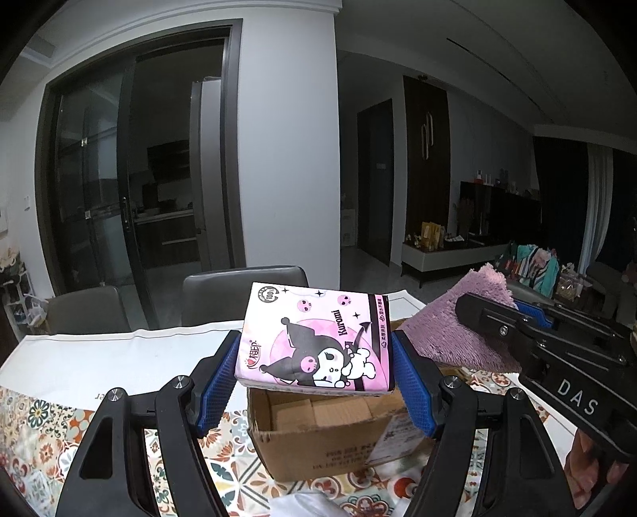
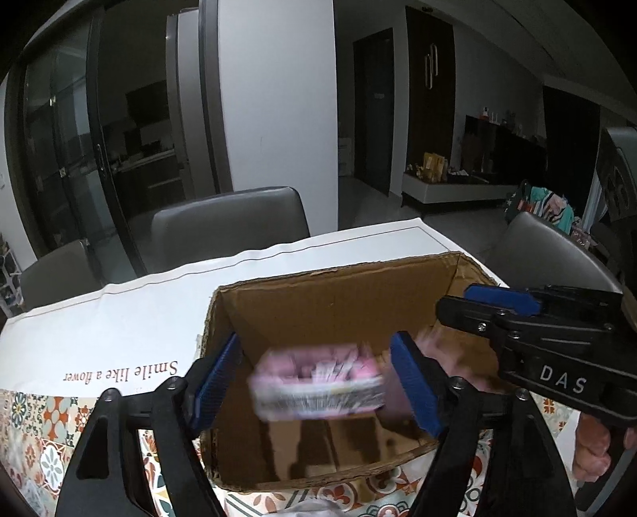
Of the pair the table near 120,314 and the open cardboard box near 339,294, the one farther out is the table.
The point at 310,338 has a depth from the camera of 23.4 cm.
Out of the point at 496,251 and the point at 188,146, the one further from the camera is the point at 188,146.
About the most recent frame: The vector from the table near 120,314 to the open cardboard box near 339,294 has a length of 42.6 cm.
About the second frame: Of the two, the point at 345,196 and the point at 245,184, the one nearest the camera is the point at 245,184.
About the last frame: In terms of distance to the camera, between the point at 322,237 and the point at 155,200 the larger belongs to the point at 155,200.
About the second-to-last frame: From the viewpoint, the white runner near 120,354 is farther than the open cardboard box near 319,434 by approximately 25.3 cm.
